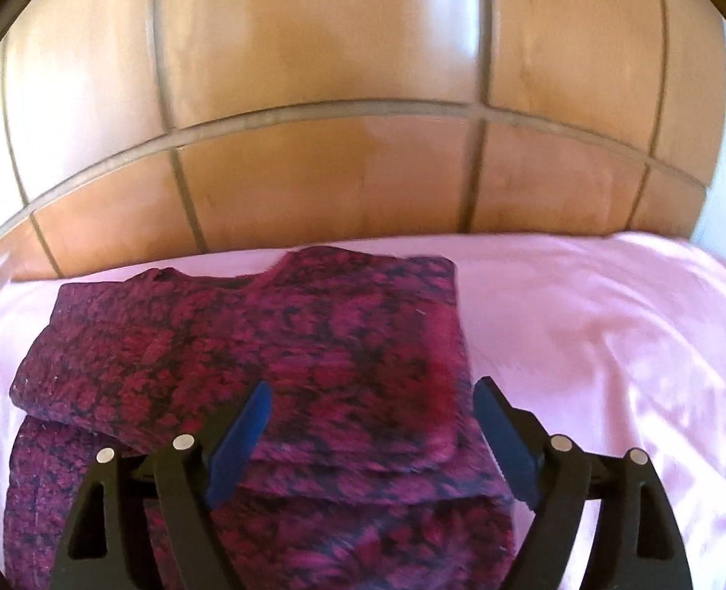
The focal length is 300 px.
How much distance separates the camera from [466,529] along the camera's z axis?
0.362 ft

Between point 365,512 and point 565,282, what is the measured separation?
318 millimetres

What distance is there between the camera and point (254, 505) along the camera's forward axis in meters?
0.120

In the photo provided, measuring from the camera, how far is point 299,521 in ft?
0.376

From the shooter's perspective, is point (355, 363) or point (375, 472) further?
point (355, 363)

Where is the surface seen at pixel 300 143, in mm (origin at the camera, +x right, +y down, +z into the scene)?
(-76, -185, 336)

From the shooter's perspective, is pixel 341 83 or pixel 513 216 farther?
pixel 513 216

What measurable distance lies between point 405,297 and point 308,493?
138 millimetres

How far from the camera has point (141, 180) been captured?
0.313 metres

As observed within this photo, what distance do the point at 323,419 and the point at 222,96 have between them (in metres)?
0.354

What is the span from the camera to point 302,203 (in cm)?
38.7

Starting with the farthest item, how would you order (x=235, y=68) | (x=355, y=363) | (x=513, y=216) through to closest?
(x=513, y=216), (x=235, y=68), (x=355, y=363)

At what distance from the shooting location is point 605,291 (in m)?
0.282

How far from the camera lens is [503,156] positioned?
14.85 inches

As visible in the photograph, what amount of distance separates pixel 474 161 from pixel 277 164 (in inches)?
10.49

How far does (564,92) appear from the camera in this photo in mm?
298

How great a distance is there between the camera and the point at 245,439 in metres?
0.084

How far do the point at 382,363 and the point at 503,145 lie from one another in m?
0.374

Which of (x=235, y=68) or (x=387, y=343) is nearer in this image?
(x=387, y=343)

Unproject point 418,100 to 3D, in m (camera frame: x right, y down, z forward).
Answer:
(0.069, -0.246, 0.325)

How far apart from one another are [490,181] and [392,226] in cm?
16.4

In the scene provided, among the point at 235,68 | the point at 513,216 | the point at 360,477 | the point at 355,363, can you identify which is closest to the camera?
the point at 360,477

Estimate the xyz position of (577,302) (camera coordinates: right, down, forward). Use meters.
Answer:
(0.229, 0.006, 0.268)
